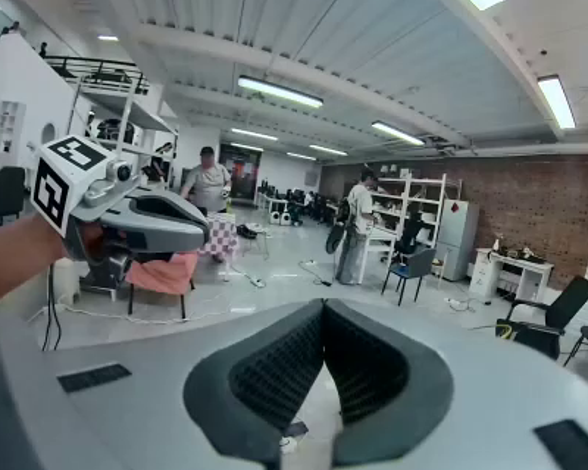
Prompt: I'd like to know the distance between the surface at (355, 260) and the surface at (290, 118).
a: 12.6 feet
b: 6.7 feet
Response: a: 12.6 feet

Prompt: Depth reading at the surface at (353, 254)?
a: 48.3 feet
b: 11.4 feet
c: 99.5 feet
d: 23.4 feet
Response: b: 11.4 feet

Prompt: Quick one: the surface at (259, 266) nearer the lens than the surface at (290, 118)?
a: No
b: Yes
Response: b: Yes

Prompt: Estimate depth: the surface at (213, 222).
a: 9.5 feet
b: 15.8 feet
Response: a: 9.5 feet

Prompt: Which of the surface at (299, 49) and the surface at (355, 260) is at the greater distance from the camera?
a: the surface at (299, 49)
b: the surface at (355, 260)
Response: b: the surface at (355, 260)

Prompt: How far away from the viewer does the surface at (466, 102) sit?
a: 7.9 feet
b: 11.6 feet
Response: a: 7.9 feet

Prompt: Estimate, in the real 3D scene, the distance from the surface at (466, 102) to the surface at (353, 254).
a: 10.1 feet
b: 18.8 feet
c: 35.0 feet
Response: a: 10.1 feet

